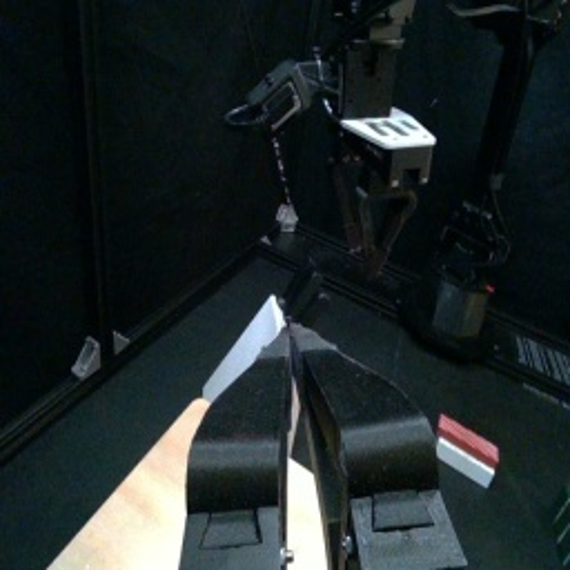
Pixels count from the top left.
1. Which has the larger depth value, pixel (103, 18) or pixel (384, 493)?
Pixel (103, 18)
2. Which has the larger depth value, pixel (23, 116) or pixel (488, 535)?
Pixel (488, 535)
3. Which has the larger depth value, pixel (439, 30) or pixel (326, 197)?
Pixel (326, 197)
